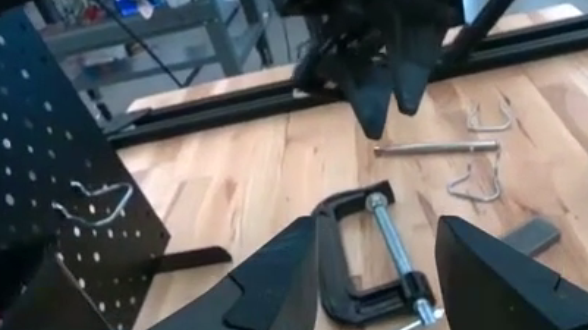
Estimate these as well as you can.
> Can you tell how far point column 144, row 292 is from the camera, in millimetres? Leave out the unit.
419
> I need to know which is nearer the camera, point column 211, row 66 or point column 283, row 311.
point column 283, row 311
> Range to point column 335, row 270, in millimetres? Leave out the unit.
384
> distance camera point column 396, row 226
Report lengths in millimetres. Leave out the unit.
422
